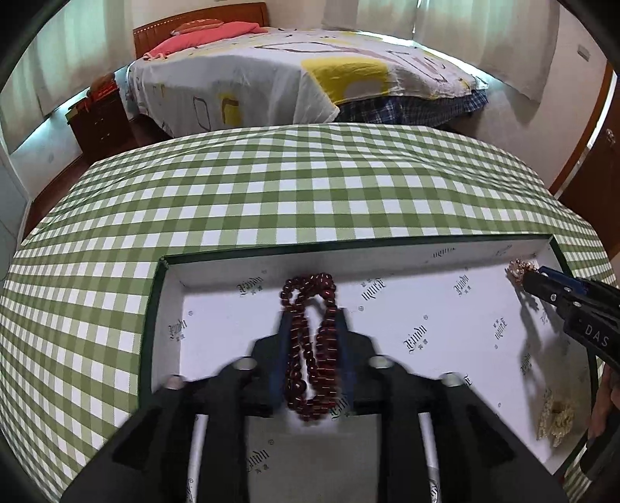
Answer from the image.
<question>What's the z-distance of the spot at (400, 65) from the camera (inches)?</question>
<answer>15.5</answer>
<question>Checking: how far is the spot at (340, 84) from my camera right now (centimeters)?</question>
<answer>31.6</answer>
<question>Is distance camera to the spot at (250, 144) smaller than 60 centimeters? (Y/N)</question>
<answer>Y</answer>
